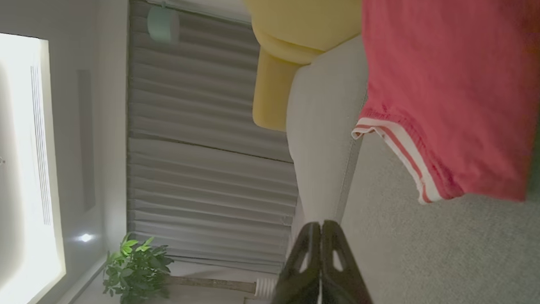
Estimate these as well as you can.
Seen from the camera, of pixel (334, 75) and pixel (231, 119) the further one is pixel (231, 119).
The straight-line distance between pixel (185, 260) and the red garment near (451, 66) is 4.54 meters.
From the viewpoint of this photo, pixel (135, 201) is 4.20 meters away.
Seen from the camera, of pixel (219, 303) and the red garment near (451, 66) the further one is pixel (219, 303).
From where the picture was taken, pixel (126, 67) is about 3.86 meters away.
